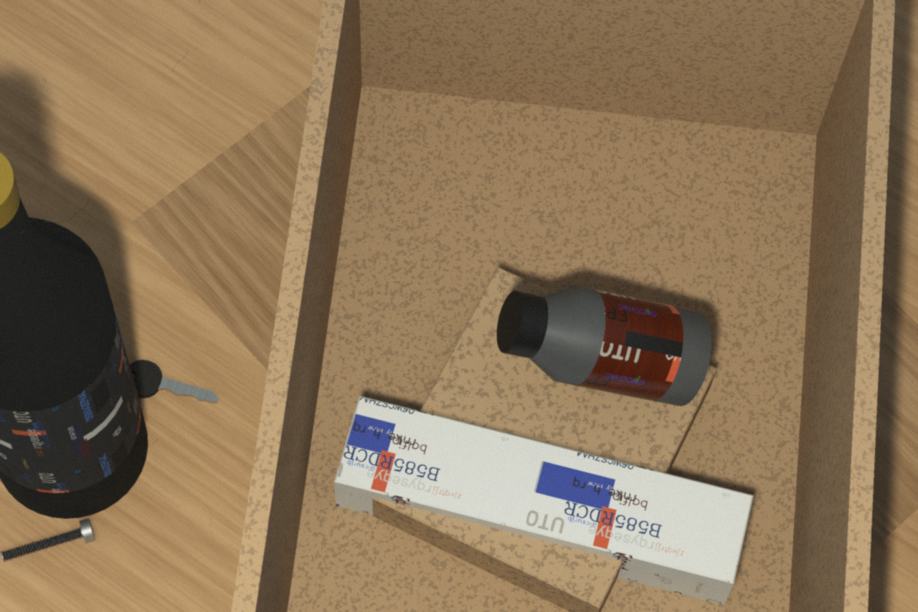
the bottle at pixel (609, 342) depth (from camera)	112.2cm
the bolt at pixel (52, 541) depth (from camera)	116.7cm
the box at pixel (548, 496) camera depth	114.7cm
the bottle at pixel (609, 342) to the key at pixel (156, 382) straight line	23.6cm
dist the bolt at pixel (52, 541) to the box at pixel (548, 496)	24.1cm
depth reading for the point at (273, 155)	125.9cm
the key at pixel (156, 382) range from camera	120.4cm
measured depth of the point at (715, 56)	120.3cm
